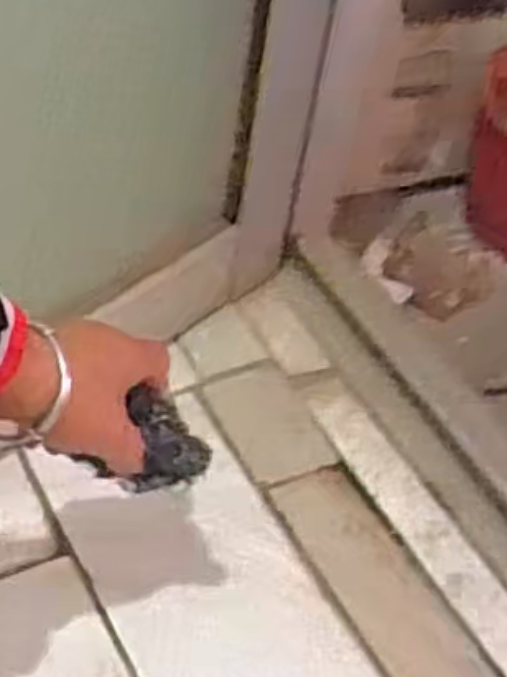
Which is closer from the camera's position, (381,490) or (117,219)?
(117,219)

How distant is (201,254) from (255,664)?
0.991 ft

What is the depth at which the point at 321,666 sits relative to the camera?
62.6cm

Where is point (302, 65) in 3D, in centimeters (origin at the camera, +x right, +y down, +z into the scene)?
(3.4, -20.0, 78.0)

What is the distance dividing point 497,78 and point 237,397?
0.50m

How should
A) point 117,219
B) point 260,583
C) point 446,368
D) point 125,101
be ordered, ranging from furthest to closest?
point 446,368 → point 260,583 → point 117,219 → point 125,101

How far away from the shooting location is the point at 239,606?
2.112 feet

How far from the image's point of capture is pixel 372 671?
63.0 centimetres

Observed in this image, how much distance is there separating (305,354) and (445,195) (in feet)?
1.31

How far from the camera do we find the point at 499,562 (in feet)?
2.28

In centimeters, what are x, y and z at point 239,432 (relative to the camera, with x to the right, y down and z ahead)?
(-1.1, 7.0, 74.8)

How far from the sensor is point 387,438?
2.485ft

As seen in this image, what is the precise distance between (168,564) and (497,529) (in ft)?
0.76

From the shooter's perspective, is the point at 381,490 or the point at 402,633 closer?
the point at 402,633

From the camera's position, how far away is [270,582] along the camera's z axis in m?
0.66

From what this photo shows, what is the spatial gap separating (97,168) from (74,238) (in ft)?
0.16

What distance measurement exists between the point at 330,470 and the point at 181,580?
146 mm

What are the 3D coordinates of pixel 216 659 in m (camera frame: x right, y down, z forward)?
(-0.023, 0.200, 0.618)

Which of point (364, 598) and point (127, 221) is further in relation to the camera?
point (364, 598)

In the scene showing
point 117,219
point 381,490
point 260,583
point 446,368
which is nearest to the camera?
point 117,219

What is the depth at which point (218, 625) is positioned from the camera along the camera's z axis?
0.63 m

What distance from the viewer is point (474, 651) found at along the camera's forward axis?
0.64 m

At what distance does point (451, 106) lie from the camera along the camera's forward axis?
3.589ft
